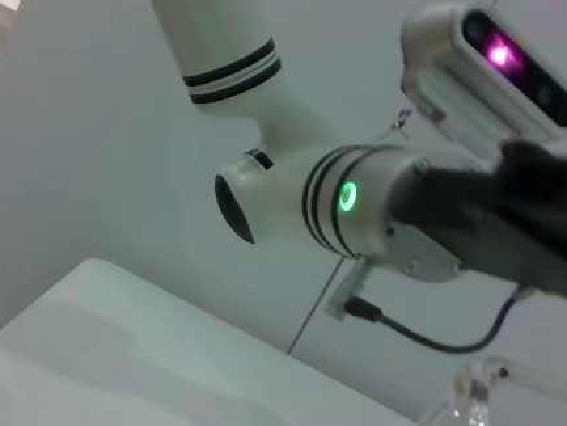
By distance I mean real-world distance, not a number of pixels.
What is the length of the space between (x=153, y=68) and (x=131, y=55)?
2.4 centimetres

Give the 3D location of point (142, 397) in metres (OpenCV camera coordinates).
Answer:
(-0.102, 0.133, 0.564)

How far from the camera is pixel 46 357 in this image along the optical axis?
21.48 inches

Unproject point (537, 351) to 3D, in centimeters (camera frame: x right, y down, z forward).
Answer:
(25.2, 13.9, 80.2)

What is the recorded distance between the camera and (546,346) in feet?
2.627

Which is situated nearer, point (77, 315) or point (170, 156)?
point (77, 315)

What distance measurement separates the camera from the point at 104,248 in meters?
0.800

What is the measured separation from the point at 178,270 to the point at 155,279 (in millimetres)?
26

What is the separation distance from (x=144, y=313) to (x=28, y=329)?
0.150m

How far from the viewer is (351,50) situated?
0.749 m

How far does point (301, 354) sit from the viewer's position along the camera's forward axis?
0.808 m

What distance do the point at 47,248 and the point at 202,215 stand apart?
0.166 meters

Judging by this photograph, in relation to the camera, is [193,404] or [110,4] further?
[110,4]

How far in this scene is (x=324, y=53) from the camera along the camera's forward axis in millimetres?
750

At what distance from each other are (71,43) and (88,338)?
30.7cm

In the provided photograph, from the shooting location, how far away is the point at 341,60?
0.751m

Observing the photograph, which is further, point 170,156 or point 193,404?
point 170,156

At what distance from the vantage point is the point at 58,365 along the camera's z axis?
545 mm

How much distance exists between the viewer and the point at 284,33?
74.8 centimetres

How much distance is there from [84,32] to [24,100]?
9.1cm

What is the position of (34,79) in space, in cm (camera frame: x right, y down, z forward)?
(-24.2, -13.0, 77.1)
